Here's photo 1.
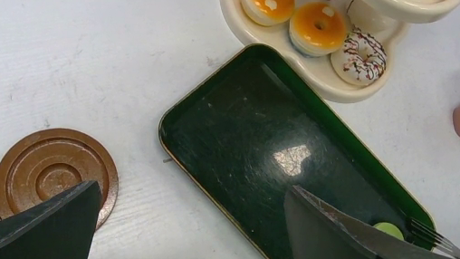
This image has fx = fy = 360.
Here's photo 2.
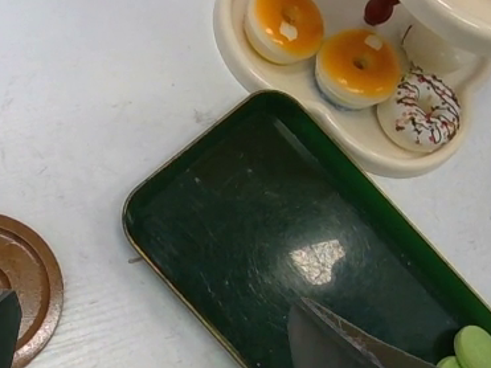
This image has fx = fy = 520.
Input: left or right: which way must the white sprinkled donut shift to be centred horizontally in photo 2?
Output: left
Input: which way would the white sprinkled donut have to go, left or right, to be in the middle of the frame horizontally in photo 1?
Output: left
